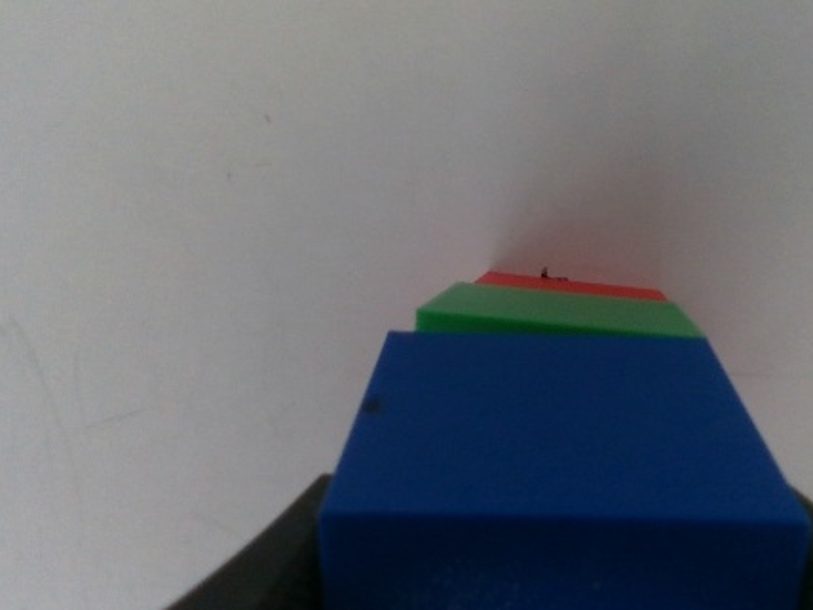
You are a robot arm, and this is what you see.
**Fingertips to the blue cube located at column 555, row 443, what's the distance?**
I'd put it at 1.3cm.

